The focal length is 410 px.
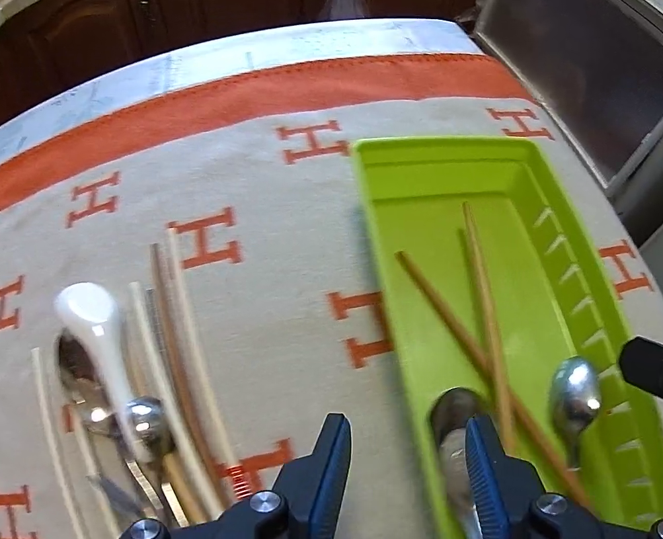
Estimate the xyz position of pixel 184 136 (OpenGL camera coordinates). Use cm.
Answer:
(-12.1, 10.9, -30.4)

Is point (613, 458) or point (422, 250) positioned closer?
point (613, 458)

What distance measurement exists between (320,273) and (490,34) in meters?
0.875

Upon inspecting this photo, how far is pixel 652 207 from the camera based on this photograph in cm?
52.1

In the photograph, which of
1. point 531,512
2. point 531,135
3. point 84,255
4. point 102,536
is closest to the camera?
point 531,512

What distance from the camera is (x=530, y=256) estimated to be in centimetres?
23.5

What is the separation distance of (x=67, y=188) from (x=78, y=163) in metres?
0.030

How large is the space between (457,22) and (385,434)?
103.1 centimetres

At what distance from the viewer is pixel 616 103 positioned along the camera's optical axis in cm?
50.5

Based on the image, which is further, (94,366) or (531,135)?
(531,135)

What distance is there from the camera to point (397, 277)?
0.228 metres

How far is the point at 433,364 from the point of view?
0.202 m

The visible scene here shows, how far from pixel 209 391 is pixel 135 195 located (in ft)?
0.537

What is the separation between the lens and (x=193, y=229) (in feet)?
0.833

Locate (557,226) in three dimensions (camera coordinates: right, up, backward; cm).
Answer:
(13.1, 2.9, -21.2)

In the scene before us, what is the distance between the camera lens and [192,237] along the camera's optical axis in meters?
0.251

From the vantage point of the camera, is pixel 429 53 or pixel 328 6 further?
pixel 328 6

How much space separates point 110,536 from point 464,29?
3.687 ft

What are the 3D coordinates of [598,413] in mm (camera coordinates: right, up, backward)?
(143, -75, -175)

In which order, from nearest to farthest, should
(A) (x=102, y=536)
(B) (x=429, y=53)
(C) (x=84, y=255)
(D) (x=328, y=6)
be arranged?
(A) (x=102, y=536)
(C) (x=84, y=255)
(B) (x=429, y=53)
(D) (x=328, y=6)

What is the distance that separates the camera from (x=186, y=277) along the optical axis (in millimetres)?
236

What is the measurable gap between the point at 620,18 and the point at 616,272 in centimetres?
52.8

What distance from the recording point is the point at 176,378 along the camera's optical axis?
20.0 cm
